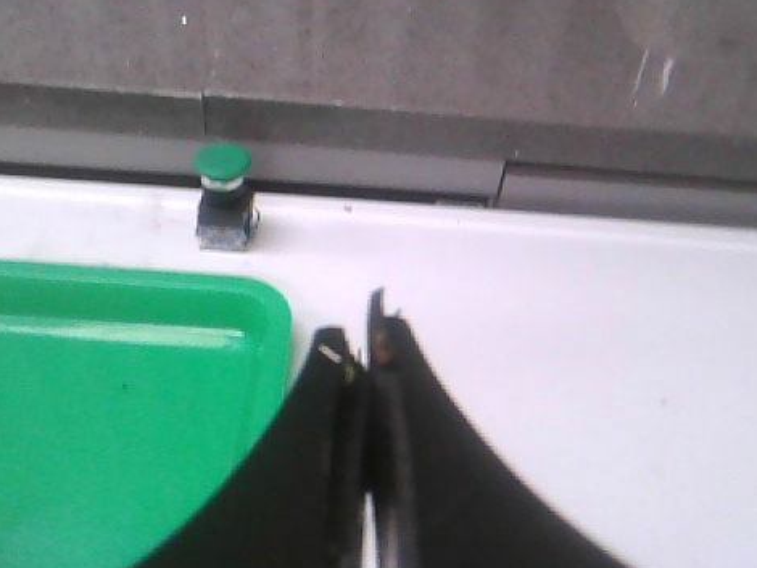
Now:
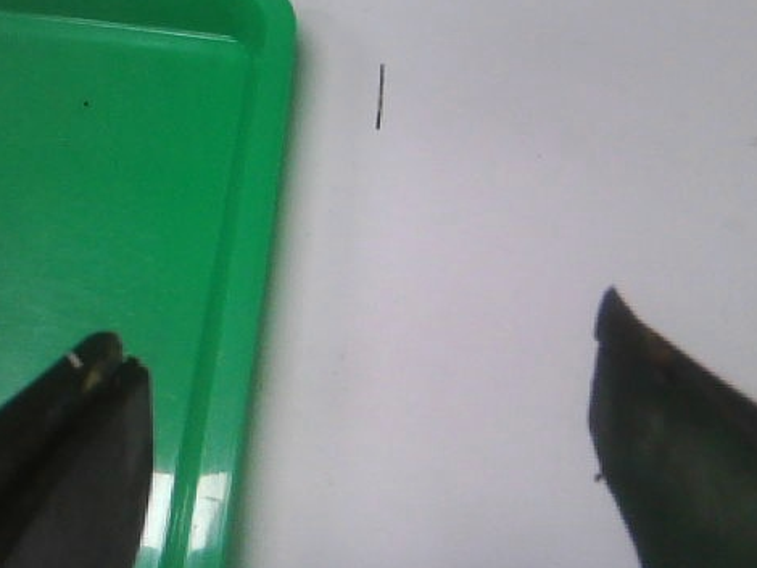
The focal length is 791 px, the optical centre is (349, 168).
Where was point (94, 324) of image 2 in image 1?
[122, 562]
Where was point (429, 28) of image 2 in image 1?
hidden
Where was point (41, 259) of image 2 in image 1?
[79, 512]
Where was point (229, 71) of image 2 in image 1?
[237, 358]
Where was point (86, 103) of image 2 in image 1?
[123, 386]
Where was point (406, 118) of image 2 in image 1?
hidden
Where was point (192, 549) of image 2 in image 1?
out of view
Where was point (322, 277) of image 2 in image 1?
hidden
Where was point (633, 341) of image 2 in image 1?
on the gripper
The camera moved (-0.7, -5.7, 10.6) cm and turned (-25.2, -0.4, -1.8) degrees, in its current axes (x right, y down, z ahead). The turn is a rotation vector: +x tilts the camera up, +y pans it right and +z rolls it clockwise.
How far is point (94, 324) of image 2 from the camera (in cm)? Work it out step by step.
In image 1: (122, 562)
Lens distortion: small
With the camera's turn undone = (122, 562) rotated by (25.2, 0.4, 1.8) degrees = (145, 179)
Parallax in y = 179 - 324 = -145 px
Pixels from centre = 179 - 168 = 11 px
Depth = (focal length · move down - pixels from centre · move ahead) / parallax = (791 · (-5.7) - 11 · 10.6) / (-145) = (-4508.7 - 116.6) / (-145) = -4625.3 / (-145) = 31.9 cm
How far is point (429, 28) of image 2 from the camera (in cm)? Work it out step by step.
In image 1: hidden, so can't triangulate
Estimated depth ≈ 41.0 cm
